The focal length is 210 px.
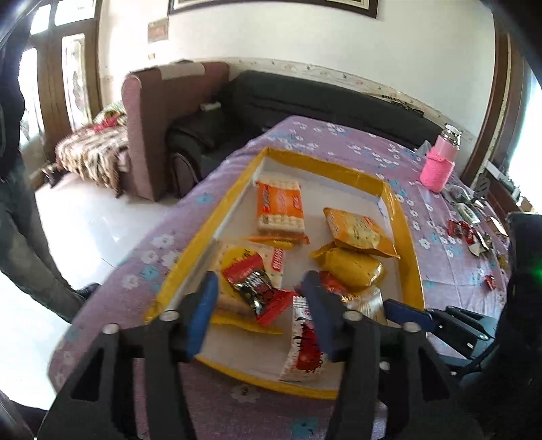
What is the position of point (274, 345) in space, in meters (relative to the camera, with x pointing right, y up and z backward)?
(0.011, -0.102, -0.151)

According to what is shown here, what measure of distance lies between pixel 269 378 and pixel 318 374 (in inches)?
1.57

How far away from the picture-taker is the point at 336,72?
1241 millimetres

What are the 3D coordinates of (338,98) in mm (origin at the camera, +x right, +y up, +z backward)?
(548, 869, -1210)

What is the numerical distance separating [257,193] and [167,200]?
4.256 ft

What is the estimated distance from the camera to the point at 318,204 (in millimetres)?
292

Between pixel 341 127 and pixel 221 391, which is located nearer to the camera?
pixel 221 391

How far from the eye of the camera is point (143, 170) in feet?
3.82

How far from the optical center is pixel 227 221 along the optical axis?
0.775 feet

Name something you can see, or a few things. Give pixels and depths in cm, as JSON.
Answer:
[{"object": "red-and-black candy packet", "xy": [256, 289], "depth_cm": 15.7}]

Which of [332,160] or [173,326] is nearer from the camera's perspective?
[173,326]

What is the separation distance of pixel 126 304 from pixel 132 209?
4.566 ft

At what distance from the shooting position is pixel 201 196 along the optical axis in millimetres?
276

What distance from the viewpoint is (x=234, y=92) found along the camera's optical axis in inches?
54.31

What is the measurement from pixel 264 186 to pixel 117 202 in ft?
4.94

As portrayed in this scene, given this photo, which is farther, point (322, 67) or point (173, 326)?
point (322, 67)

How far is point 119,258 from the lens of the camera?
1.02 meters

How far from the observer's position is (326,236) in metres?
0.25
